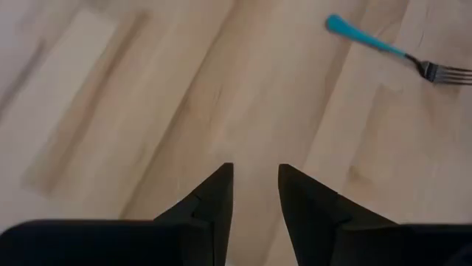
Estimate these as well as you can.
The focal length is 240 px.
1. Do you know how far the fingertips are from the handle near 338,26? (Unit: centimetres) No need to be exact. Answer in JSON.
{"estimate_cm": 24}
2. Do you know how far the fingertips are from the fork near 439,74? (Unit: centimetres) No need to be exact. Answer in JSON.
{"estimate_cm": 29}
